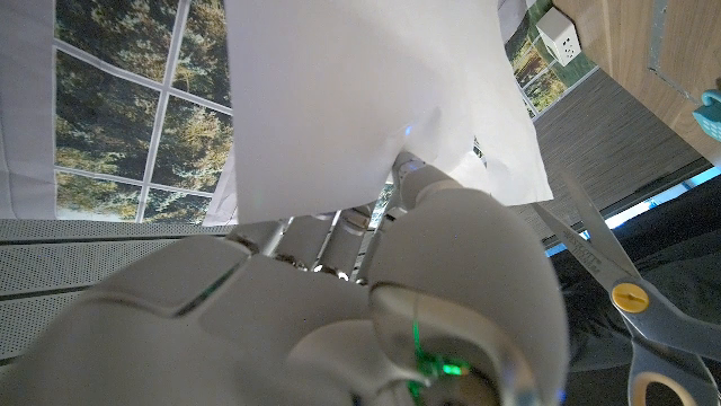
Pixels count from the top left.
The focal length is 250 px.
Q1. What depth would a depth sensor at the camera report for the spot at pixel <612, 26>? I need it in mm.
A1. about 443 millimeters

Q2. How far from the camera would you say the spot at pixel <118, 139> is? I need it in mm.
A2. about 419 millimeters

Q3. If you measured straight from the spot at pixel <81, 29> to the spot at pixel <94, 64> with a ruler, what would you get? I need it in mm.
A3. about 39 millimeters

